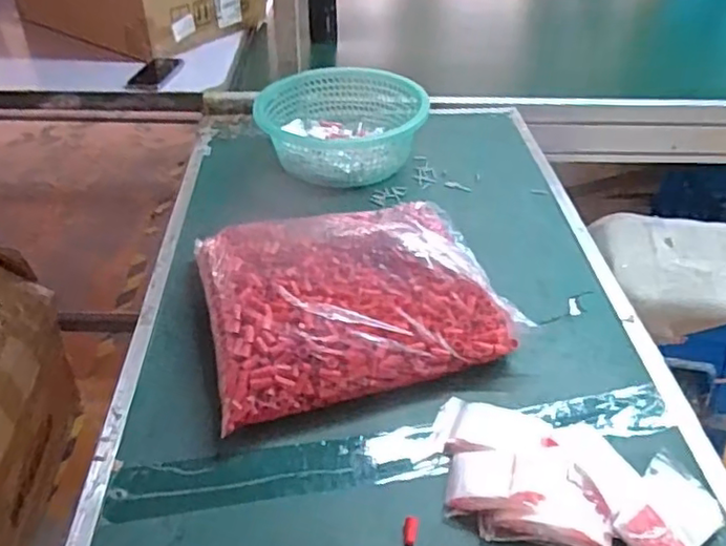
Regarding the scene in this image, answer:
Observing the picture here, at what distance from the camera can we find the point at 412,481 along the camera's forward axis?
629 mm

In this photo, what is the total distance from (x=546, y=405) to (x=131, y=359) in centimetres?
46.4

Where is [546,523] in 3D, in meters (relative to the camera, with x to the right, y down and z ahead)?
(0.159, 0.217, 0.581)

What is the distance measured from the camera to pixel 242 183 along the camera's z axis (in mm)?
1120

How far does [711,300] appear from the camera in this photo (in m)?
1.20

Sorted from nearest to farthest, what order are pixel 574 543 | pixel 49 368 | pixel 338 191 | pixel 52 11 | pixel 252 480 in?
pixel 574 543, pixel 252 480, pixel 338 191, pixel 49 368, pixel 52 11

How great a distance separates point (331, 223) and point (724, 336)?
0.81 meters

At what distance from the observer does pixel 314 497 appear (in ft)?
2.02

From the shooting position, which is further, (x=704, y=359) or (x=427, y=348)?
(x=704, y=359)

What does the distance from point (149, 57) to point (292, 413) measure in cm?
108.8

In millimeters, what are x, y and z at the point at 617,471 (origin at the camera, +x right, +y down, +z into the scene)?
(235, 184, 621)

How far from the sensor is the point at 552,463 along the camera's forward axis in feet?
2.04

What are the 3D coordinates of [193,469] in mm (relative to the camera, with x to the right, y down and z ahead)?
(-163, 189, 645)

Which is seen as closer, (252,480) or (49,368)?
(252,480)

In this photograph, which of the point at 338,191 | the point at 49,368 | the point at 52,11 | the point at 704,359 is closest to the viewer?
the point at 338,191

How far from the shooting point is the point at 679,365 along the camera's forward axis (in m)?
1.29

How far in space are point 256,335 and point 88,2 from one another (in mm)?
1169

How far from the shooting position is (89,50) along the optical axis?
1.58 meters

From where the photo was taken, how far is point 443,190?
106.8cm

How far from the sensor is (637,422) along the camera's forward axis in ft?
2.25

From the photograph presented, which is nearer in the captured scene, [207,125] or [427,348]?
[427,348]

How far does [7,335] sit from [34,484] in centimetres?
30.7

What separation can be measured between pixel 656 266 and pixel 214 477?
969 millimetres
